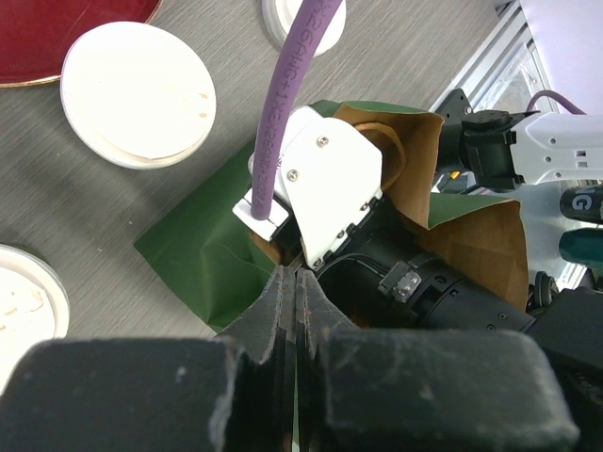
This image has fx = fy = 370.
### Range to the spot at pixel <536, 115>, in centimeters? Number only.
37.2

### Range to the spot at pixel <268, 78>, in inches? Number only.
15.3

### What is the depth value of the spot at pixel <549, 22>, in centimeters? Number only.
59.4

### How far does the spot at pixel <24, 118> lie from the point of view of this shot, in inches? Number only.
11.3

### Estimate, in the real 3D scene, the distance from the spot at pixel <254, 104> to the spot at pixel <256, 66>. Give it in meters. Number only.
0.039

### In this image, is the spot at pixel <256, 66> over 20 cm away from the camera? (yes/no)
Yes.

